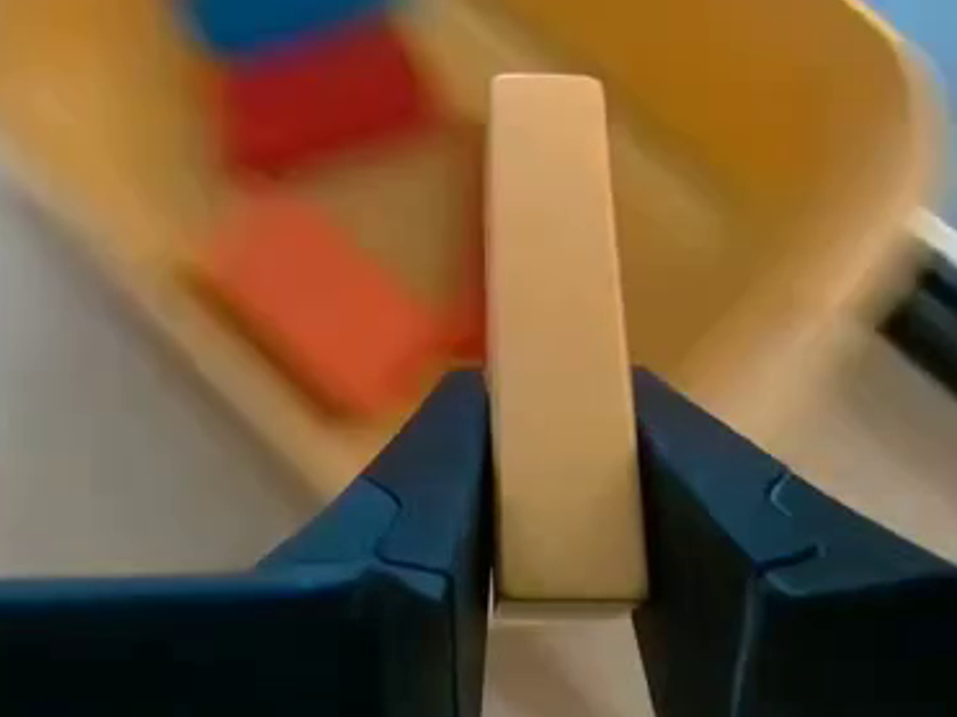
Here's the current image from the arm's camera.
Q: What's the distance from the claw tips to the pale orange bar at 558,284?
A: Roughly 2.0 cm.
